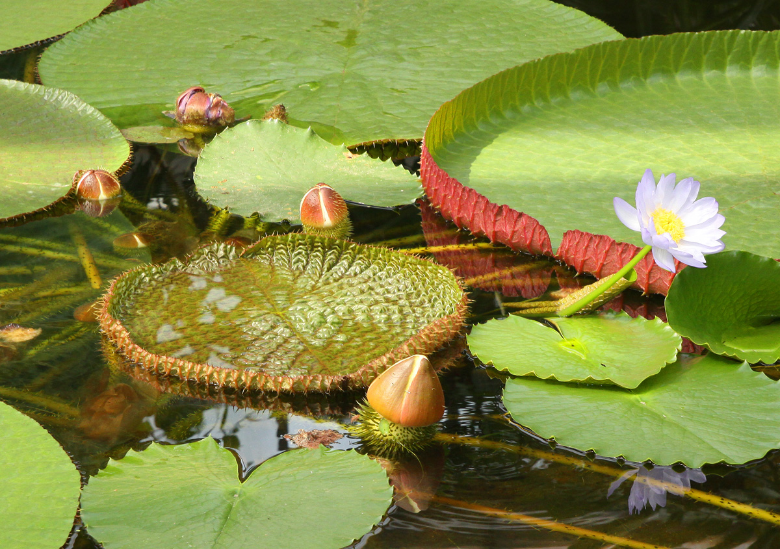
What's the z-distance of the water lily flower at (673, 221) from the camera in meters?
Looks like 1.28 metres.

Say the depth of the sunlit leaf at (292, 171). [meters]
Maybe 1.65 metres.

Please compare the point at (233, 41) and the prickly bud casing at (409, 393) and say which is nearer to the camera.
The prickly bud casing at (409, 393), it seems.

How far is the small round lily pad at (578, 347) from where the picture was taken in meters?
Somewhere near 1.31 metres.

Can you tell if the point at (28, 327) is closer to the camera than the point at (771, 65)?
Yes.

